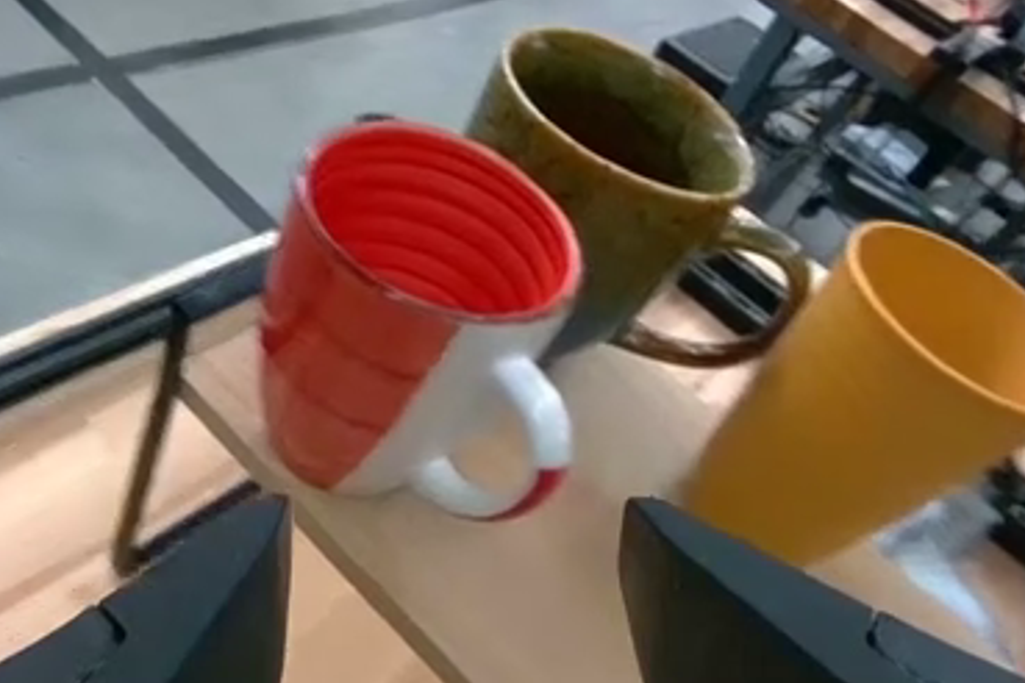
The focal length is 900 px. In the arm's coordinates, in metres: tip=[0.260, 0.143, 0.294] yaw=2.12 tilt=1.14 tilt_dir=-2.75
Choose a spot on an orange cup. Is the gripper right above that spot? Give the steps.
Orange cup: pixel (884, 392)
Where the gripper would land: below the image
Error right in the image ≈ 0.169 m
Error up in the image ≈ 0.127 m
Image right, in the arm's axes = (cos(yaw), sin(yaw)) = (cos(2.12), sin(2.12)) = (-0.522, 0.853)
Image up, in the arm's axes = (-sin(yaw), cos(yaw)) = (-0.853, -0.522)
Move = error right × image right + error up × image up = 0.169 × (-0.522, 0.853) + 0.127 × (-0.853, -0.522) = (-0.197, 0.078) m
Target = tip + move = (0.260, 0.143) + (-0.197, 0.078) = (0.063, 0.221) m
Length of the move = √((-0.197)² + 0.078²) = 0.212 m
Lined up (within 0.02 m)? 0.212 ≥ 0.02, so no
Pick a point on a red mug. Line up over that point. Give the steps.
Red mug: pixel (398, 309)
Where the gripper would land: below the image
Error right in the image ≈ 0.012 m
Error up in the image ≈ 0.112 m
Image right, in the arm's axes = (cos(yaw), sin(yaw)) = (cos(2.12), sin(2.12)) = (-0.522, 0.853)
Image up, in the arm's axes = (-sin(yaw), cos(yaw)) = (-0.853, -0.522)
Move = error right × image right + error up × image up = 0.012 × (-0.522, 0.853) + 0.112 × (-0.853, -0.522) = (-0.102, -0.048) m
Target = tip + move = (0.260, 0.143) + (-0.102, -0.048) = (0.158, 0.095) m
Length of the move = √((-0.102)² + (-0.048)²) = 0.113 m
Lined up to begin with (within 0.02 m)? 0.113 ≥ 0.02, so no
